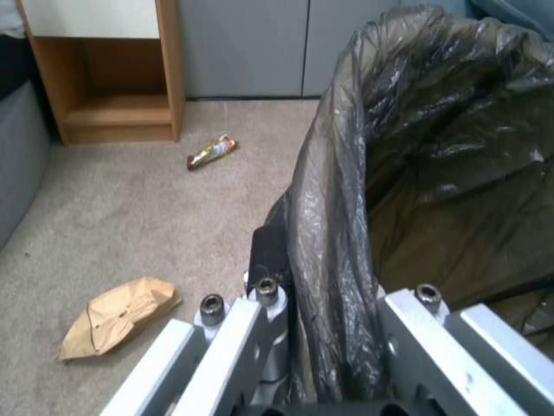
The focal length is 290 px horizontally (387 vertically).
Quick check: the brown paper bag @ (122,311) wider than 18 cm?
=> no
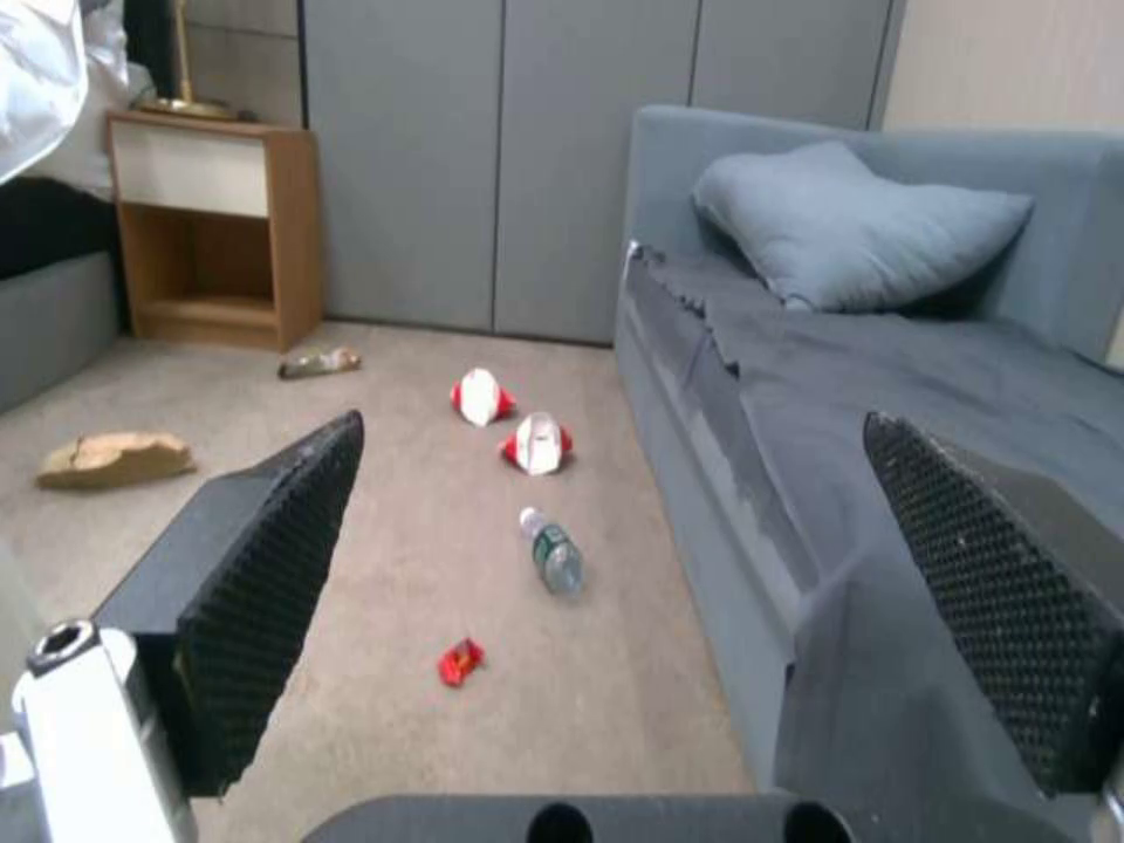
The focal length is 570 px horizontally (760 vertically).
Quick check: the bottle @ (556,554) wider than 8 cm?
=> no
